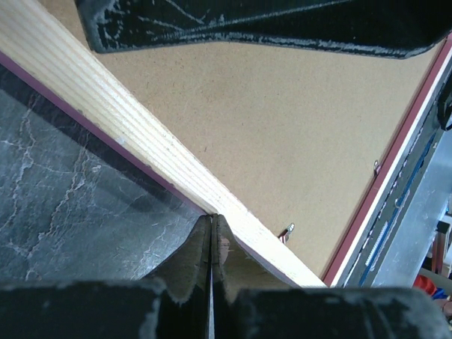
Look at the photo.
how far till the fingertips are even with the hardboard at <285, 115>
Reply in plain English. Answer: The hardboard at <285, 115>: 6.5 centimeters.
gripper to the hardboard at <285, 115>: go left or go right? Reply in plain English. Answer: Right, no doubt.
